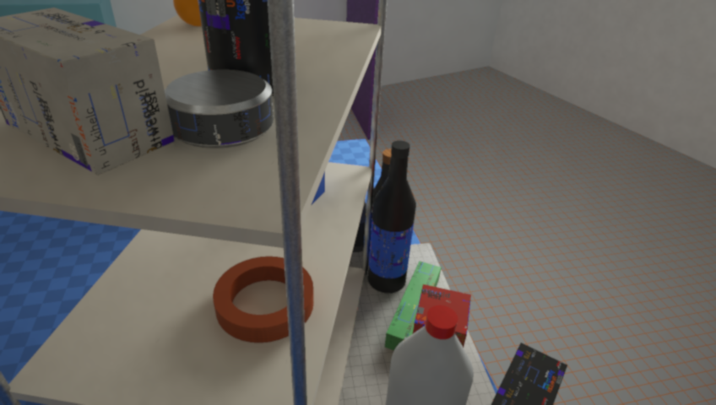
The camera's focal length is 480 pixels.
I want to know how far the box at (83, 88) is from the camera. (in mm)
303 mm
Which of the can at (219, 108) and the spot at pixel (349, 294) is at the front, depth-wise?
the can at (219, 108)
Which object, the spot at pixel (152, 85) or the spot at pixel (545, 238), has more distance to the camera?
the spot at pixel (545, 238)
